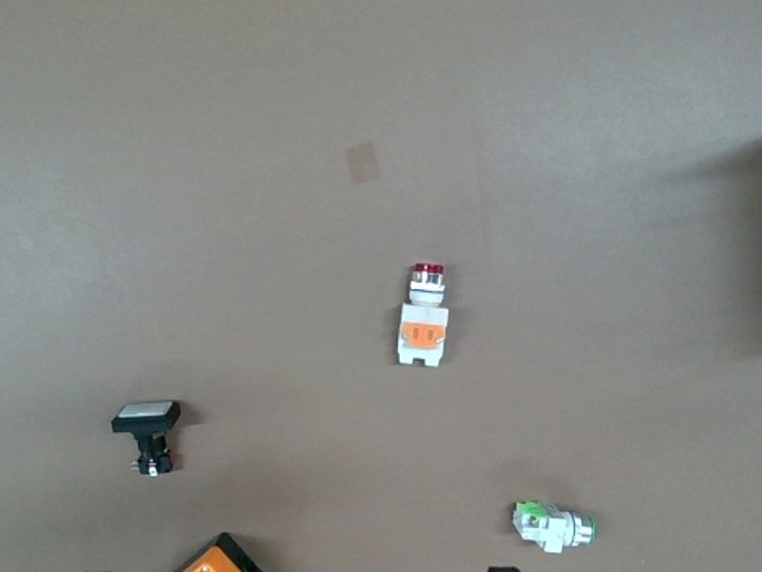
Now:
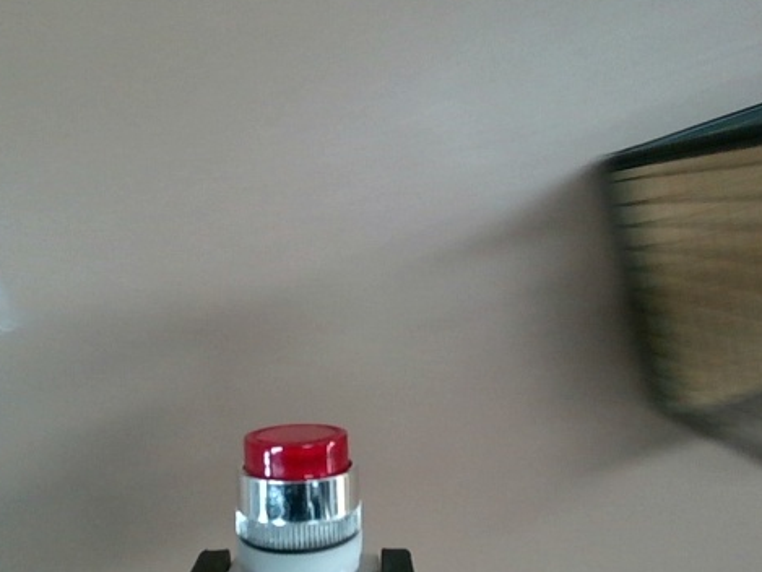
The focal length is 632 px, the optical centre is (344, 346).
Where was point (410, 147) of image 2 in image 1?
[660, 100]
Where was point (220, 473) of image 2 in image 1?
[492, 310]
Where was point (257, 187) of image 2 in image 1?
[554, 115]
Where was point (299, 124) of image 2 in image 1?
[589, 76]
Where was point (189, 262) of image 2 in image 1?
[500, 159]
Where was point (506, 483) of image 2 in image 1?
[694, 351]
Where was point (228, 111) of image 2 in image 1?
[544, 63]
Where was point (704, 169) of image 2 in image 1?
out of view
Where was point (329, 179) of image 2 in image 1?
[602, 115]
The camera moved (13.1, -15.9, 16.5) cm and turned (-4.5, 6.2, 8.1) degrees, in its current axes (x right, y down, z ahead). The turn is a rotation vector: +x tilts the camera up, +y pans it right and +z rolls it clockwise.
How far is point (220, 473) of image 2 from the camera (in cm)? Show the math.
In image 1: (492, 310)
Lens distortion: small
With the camera's turn undone = (492, 310) rotated by (4.5, -6.2, -8.1) degrees = (413, 246)
Parallax in y = 246 - 473 = -227 px
Pixels from centre = 246 - 346 = -100 px
Depth = (focal length * move down - pixels from centre * move ahead) / parallax = (632 * (-15.9) - (-100) * 16.5) / (-227) = (-10048.8 - (-1650)) / (-227) = -8398.8 / (-227) = 37.0 cm
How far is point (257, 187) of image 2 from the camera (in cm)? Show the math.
In image 1: (554, 115)
Lens distortion: small
With the camera's turn undone = (554, 115) rotated by (4.5, -6.2, -8.1) degrees = (448, 41)
Parallax in x = 448 - 257 = 191 px
Pixels from centre = 448 - 344 = 104 px
Depth = (focal length * move right - pixels from centre * move ahead) / parallax = (632 * 13.1 - 104 * 16.5) / 191 = (8279.2 - 1716) / 191 = 6563.2 / 191 = 34.4 cm
